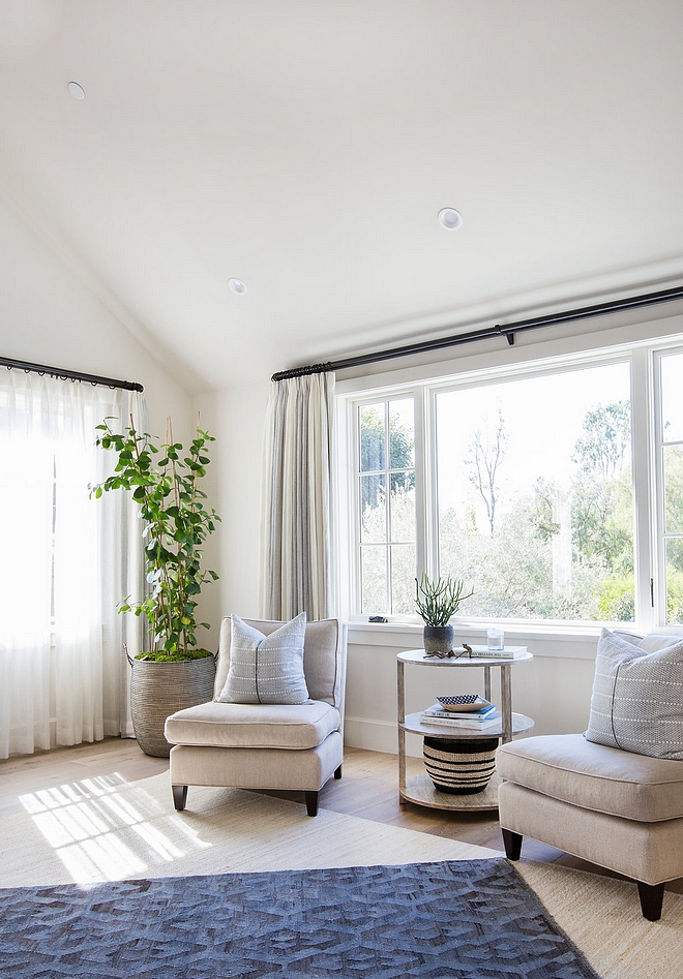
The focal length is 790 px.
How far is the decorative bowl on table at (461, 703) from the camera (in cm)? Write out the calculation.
Endpoints: (440, 705), (489, 702)
Real size ~ 22.7 cm
Size in the image = sqrt((489 - 440)**2 + (705 - 702)**2) = 49 px
Distance from the camera = focal length * real size / size in the image = 790 * 22.7 / 49 = 366.0 cm
